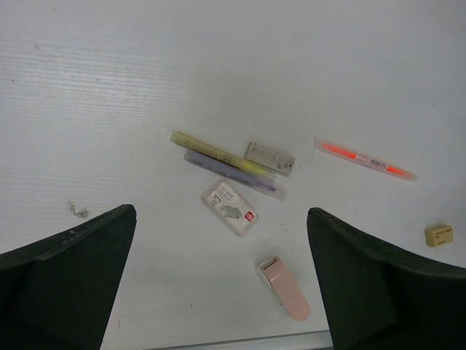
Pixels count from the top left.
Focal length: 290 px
Would a coin placed midway between the small beige block at pixel (x=439, y=235) and the white labelled eraser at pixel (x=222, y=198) be on the left of the white labelled eraser in the photo?
no
To slide the small beige block at pixel (x=439, y=235) away from the white labelled eraser, which way should I push it, left or right, from the camera's view?
right
